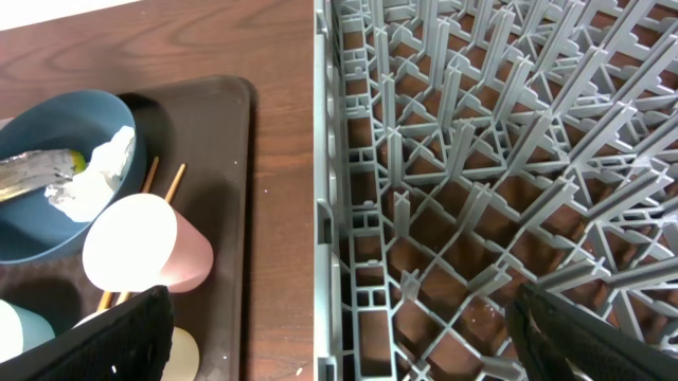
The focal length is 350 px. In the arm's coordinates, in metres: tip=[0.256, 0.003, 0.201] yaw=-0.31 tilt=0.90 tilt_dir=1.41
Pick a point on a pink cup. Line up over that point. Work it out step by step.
Pink cup: pixel (146, 250)
Where the gripper would land: (382, 343)
Error right in the image: about -0.165 m
Error up in the image: about 0.059 m
Image right, in the arm's axes = (cos(yaw), sin(yaw)) = (cos(-0.31), sin(-0.31)) = (0.952, -0.305)
Image up, in the arm's axes = (-sin(yaw), cos(yaw)) = (0.305, 0.952)
Move = error right * image right + error up * image up = -0.165 * (0.952, -0.305) + 0.059 * (0.305, 0.952) = (-0.139, 0.106) m
Target = tip + move = (0.256, 0.003) + (-0.139, 0.106) = (0.117, 0.109) m
Length of the move = sqrt((-0.139)^2 + 0.106^2) = 0.175 m
Lined up before the move (within 0.02 m)? 0.175 >= 0.02, so no
